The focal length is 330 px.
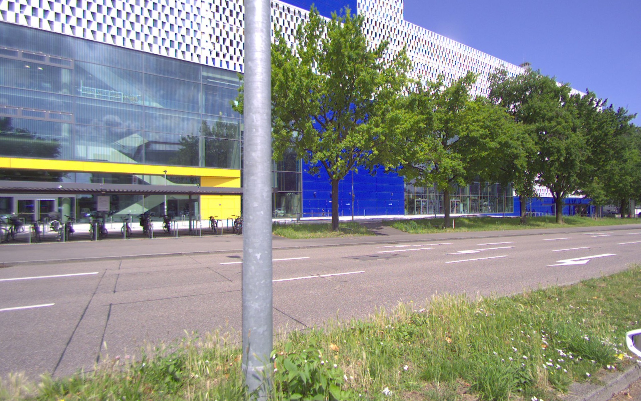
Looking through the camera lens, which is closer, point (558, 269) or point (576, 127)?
point (558, 269)

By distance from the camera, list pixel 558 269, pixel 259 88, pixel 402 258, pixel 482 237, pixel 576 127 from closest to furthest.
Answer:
pixel 259 88
pixel 558 269
pixel 402 258
pixel 482 237
pixel 576 127

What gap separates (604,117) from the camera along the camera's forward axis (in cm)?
3221

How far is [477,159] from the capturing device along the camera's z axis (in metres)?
26.7

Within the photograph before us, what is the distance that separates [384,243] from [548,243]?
736cm

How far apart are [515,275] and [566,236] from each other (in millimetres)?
16036

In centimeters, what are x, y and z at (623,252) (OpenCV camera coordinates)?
(1017, 162, 1112)

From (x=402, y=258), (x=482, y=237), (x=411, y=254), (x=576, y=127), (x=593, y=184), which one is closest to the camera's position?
(x=402, y=258)

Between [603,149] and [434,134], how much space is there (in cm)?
2290

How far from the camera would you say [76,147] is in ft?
90.7

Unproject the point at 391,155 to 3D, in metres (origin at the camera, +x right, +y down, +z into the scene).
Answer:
(4.71, -3.12, 22.51)

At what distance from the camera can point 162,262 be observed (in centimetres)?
988

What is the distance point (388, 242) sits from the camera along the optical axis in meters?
17.1

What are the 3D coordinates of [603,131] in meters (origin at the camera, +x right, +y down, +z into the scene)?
(28.30, -6.95, 33.15)

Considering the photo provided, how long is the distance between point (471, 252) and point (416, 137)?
621 inches

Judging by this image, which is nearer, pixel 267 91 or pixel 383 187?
pixel 267 91

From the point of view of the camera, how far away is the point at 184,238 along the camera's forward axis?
654 inches

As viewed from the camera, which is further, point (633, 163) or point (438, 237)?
point (633, 163)

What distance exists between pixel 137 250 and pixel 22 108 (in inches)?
915

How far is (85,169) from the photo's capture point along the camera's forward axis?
28.7m

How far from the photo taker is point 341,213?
137 feet

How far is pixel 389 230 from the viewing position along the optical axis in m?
23.3

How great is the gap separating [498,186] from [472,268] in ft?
95.6
